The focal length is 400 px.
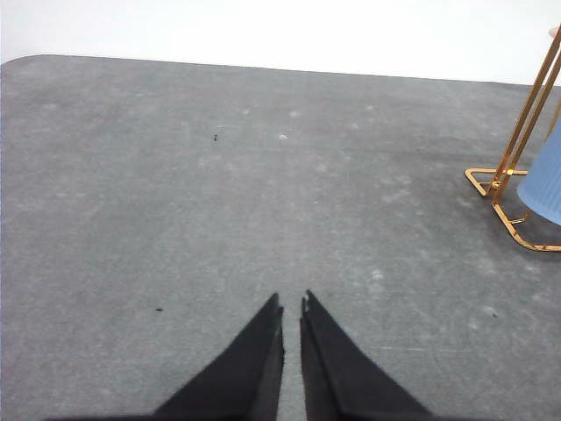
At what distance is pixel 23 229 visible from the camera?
305 mm

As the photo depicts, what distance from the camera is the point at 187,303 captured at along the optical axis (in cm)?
25.8

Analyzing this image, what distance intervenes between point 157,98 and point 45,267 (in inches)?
12.93

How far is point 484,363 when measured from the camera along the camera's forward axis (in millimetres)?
238

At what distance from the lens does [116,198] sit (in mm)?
346

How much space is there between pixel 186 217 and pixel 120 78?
0.38 meters

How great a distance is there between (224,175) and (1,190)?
7.51 inches

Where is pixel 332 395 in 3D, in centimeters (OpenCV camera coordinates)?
(0.8, 3.4, 7.4)

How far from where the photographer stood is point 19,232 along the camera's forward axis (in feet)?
0.99

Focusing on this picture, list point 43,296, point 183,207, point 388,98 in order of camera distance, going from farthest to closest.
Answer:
point 388,98, point 183,207, point 43,296

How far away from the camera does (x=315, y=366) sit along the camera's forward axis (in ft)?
0.29

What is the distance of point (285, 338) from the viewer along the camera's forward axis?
24.2cm

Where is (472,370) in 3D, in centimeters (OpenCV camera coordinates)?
(10.5, 9.4, 23.4)

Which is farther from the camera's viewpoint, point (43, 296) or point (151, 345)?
point (43, 296)

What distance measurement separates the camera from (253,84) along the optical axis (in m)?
0.62

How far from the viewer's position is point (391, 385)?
0.08 meters

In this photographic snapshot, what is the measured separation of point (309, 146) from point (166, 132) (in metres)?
0.17

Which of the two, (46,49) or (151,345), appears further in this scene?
(46,49)

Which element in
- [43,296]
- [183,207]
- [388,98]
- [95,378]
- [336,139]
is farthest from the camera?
[388,98]

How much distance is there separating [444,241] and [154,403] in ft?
0.81

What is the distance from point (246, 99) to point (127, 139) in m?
0.19

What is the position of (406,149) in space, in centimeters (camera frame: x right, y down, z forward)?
(13.5, -7.2, 47.2)
